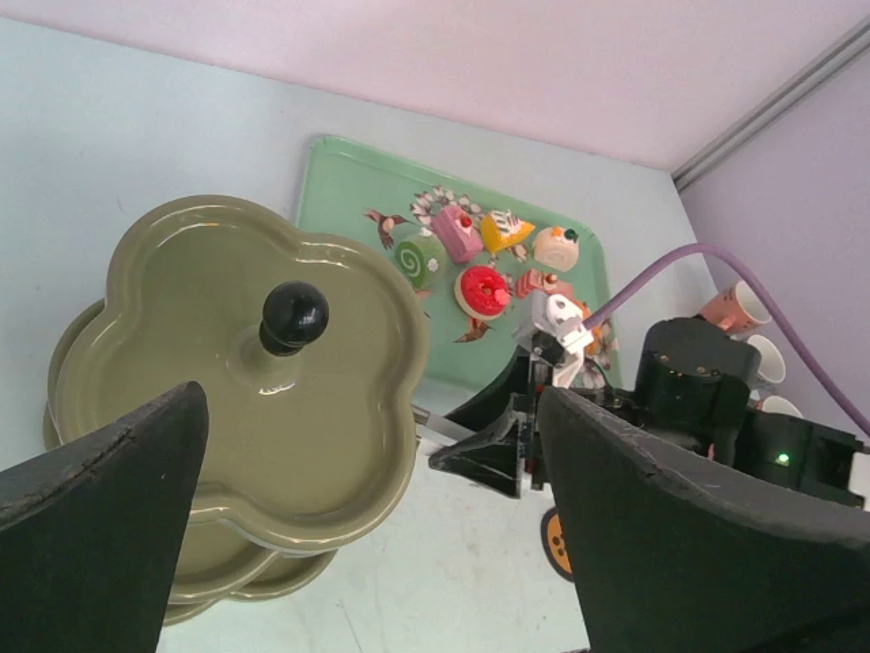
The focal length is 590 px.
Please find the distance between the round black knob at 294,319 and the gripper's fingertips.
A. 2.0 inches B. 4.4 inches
B

